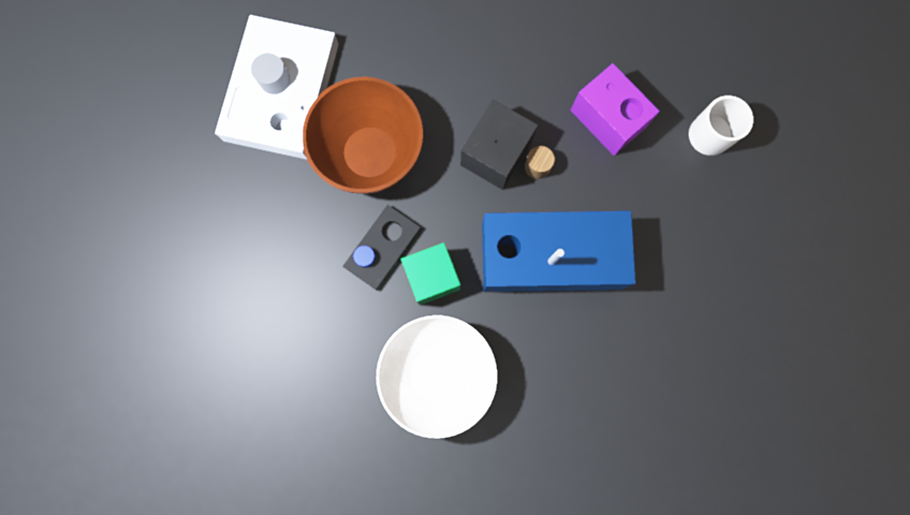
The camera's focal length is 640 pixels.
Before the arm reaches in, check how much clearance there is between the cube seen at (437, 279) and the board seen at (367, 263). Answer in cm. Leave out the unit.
1.0
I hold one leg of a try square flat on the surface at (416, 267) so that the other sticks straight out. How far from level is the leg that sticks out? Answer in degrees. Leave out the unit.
90
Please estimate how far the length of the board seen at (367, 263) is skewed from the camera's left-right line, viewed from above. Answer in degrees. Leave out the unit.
55
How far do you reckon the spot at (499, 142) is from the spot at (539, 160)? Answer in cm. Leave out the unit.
6.4
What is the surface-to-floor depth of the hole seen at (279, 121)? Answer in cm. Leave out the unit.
2.9
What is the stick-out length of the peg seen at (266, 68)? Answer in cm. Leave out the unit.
3.6
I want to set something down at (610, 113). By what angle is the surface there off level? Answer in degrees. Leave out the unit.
1
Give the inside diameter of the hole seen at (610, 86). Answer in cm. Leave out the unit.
1.1
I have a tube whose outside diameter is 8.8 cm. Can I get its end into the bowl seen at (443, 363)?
yes
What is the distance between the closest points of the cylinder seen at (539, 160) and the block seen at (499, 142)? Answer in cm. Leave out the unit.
0.7
